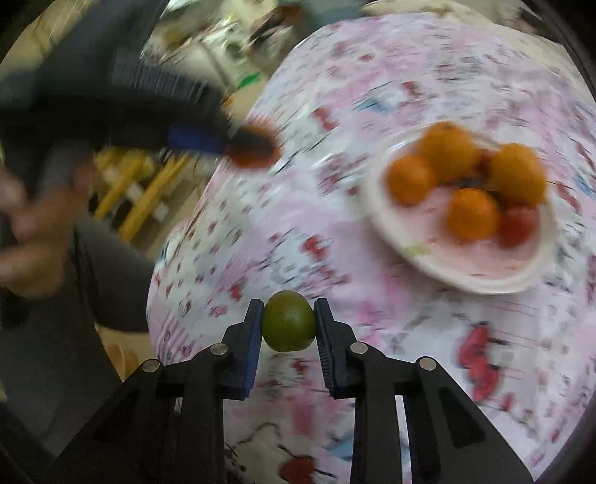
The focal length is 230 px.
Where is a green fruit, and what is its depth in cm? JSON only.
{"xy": [289, 320], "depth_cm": 10.6}
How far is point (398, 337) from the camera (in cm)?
14.0
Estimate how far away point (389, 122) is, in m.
0.23
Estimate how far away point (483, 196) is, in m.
0.13
